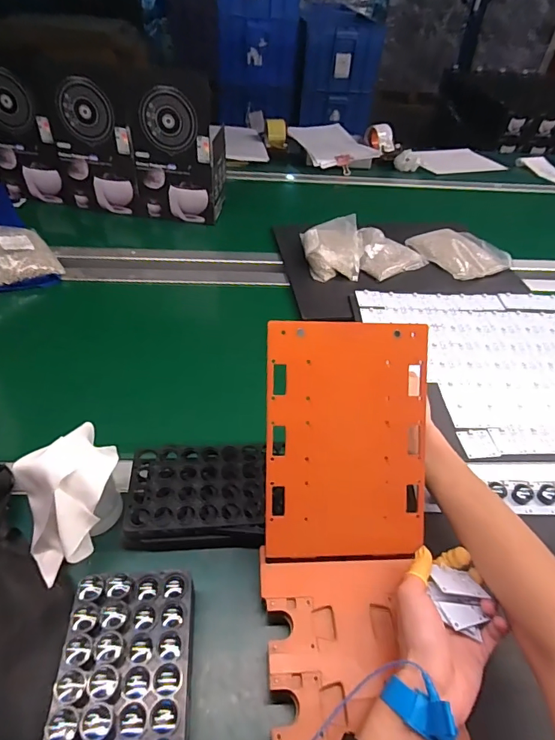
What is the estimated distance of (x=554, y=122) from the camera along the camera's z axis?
2.16 m

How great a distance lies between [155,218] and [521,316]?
0.81m

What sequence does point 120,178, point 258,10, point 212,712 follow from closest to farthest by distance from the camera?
point 212,712
point 120,178
point 258,10

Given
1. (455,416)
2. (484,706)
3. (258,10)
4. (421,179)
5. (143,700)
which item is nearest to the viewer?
(143,700)

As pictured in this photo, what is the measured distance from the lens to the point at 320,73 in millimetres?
2094

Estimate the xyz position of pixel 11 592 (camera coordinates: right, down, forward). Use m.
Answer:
(-0.254, 0.213, 0.411)

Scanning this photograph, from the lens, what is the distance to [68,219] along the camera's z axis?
1050 mm

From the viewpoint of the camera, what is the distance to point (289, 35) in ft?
6.58

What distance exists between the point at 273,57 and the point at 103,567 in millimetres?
2351

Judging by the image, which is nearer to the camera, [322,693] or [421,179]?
[322,693]

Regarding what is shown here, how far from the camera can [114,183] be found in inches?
37.87

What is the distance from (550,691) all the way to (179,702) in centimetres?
27.5

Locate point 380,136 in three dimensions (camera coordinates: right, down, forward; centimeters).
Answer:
(32.2, -72.3, 133.2)

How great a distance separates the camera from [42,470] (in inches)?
15.80

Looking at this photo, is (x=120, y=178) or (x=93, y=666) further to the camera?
(x=120, y=178)

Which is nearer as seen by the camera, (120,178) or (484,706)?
(484,706)

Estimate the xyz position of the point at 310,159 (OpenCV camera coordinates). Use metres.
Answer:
(0.098, -0.618, 1.262)

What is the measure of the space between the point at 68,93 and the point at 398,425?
0.91 metres

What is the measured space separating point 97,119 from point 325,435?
836mm

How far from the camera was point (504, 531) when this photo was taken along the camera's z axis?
1.286 feet

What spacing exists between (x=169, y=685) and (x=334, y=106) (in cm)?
249.5

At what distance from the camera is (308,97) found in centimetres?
215.9

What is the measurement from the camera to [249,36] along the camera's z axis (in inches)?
78.85
